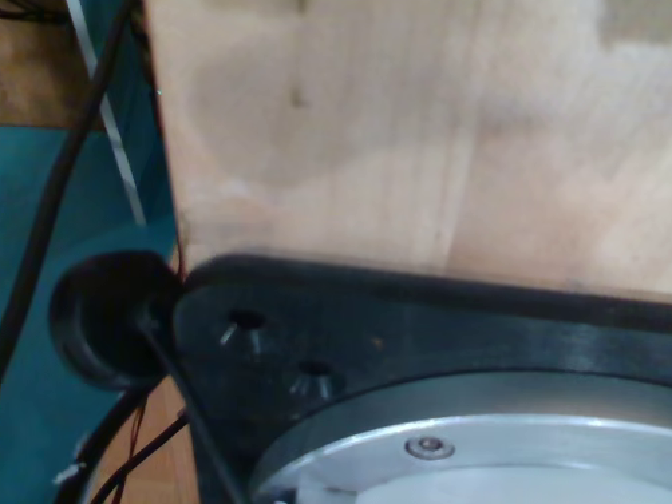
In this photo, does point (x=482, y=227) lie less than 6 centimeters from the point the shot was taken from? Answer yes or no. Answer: no
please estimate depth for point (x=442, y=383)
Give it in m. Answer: about 0.133 meters
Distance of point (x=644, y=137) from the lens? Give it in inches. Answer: about 4.1 inches
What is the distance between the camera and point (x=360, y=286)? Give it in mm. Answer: about 124 millimeters
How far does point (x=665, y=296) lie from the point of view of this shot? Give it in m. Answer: about 0.124 meters
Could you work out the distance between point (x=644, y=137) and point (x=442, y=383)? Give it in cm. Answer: about 5.2 centimeters
